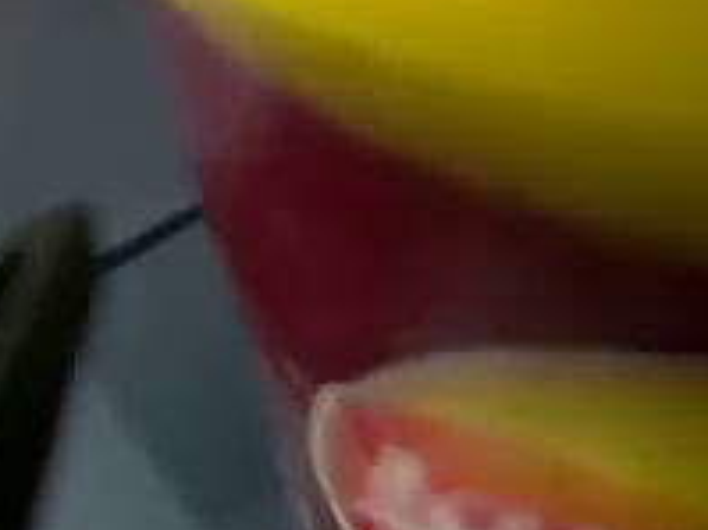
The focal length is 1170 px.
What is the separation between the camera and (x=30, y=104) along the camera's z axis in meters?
0.319

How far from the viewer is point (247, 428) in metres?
0.257

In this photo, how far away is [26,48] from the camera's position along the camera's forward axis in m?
0.332

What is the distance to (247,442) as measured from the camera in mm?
255

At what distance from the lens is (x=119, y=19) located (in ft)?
1.102
